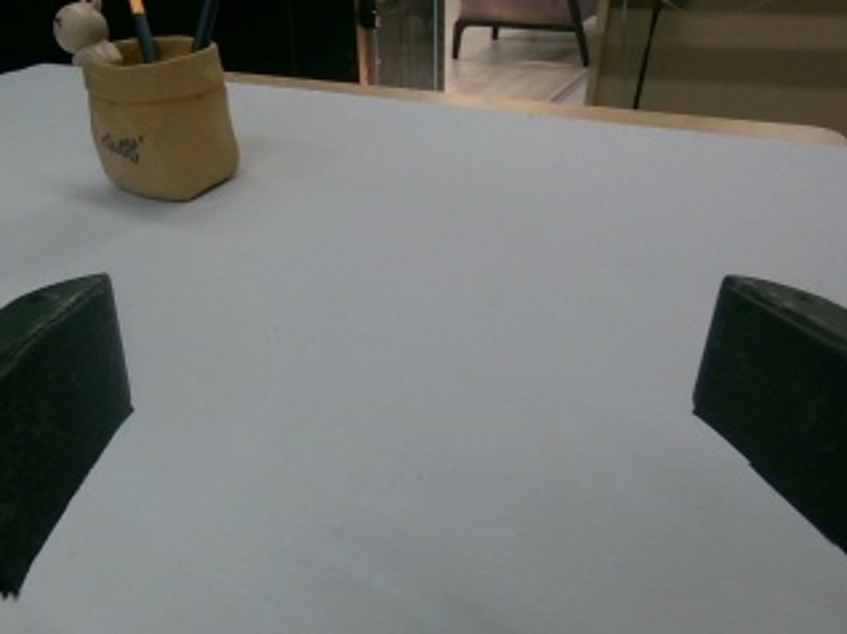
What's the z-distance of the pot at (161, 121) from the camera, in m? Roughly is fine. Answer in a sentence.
Looking through the camera, the pot at (161, 121) is about 0.31 m away.
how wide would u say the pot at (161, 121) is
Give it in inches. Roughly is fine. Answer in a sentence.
The pot at (161, 121) is approximately 3 in in width.
